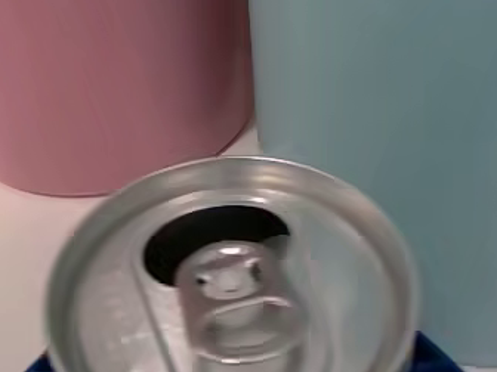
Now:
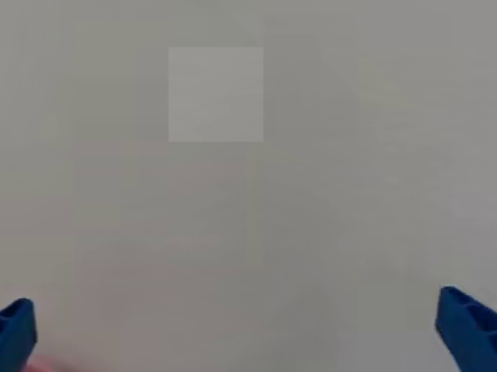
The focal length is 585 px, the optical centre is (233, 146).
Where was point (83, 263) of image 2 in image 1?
out of view
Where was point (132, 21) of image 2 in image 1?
out of view
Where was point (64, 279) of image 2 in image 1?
out of view
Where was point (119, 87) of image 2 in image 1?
out of view
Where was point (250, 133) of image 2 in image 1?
out of view
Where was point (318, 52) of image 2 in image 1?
out of view
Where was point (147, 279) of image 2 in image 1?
out of view
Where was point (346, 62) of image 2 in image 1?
out of view
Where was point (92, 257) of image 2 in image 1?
out of view
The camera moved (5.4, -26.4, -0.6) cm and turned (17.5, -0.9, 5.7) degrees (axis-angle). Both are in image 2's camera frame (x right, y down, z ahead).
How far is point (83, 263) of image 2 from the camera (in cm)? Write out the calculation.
Match in image 1: out of view, so can't triangulate
Depth ≈ 27.7 cm
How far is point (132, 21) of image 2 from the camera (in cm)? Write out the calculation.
Match in image 1: out of view, so can't triangulate
Depth ≈ 21.7 cm
